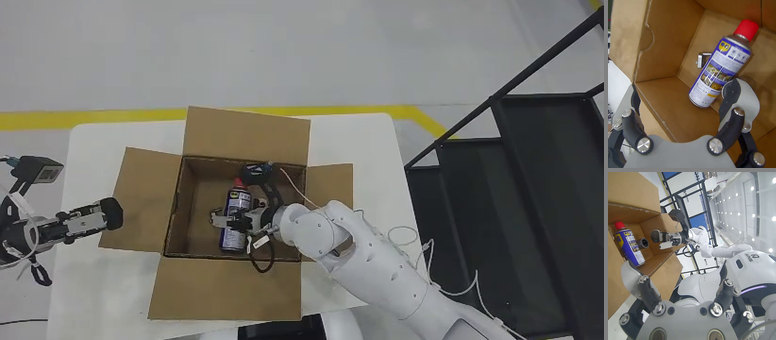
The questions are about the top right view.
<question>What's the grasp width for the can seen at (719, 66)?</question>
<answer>6.2 cm</answer>
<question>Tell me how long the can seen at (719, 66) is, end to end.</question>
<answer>20.3 cm</answer>
